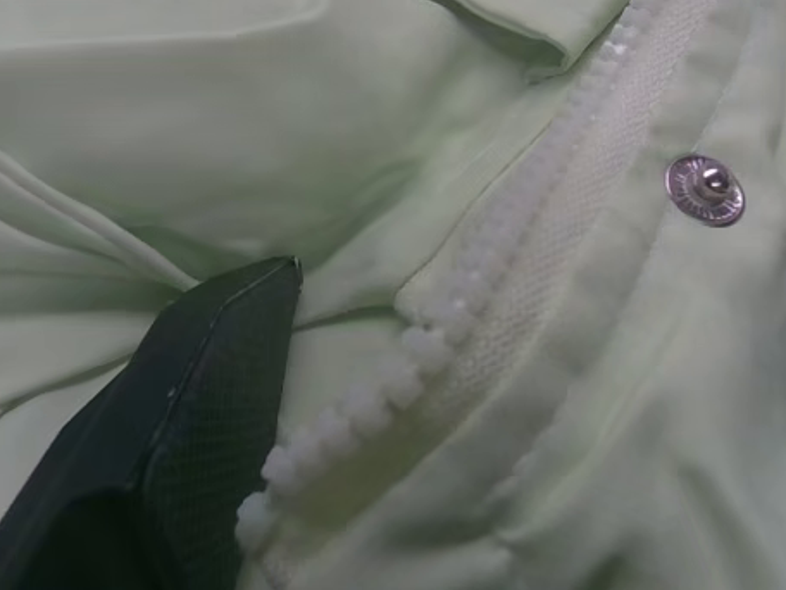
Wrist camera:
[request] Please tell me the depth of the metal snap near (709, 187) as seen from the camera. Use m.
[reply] I'd say 0.081 m.
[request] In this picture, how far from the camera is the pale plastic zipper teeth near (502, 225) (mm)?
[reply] Depth: 77 mm.
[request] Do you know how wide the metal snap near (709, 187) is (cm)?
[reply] About 1.1 cm, judging by the image.
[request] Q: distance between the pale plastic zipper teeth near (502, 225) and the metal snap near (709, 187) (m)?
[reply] The distance is about 0.026 m.
